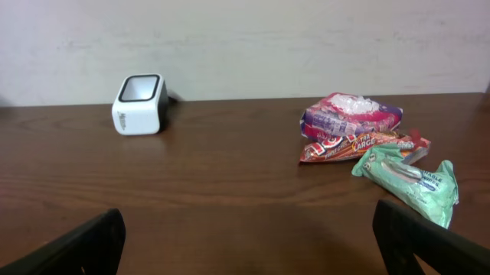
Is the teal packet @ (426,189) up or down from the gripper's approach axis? Down.
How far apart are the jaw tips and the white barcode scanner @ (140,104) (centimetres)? Around 42.1 cm.
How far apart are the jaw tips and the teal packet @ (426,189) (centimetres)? Around 27.1 cm.
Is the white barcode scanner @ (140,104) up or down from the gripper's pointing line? Down.
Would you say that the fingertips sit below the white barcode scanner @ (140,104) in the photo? Yes.
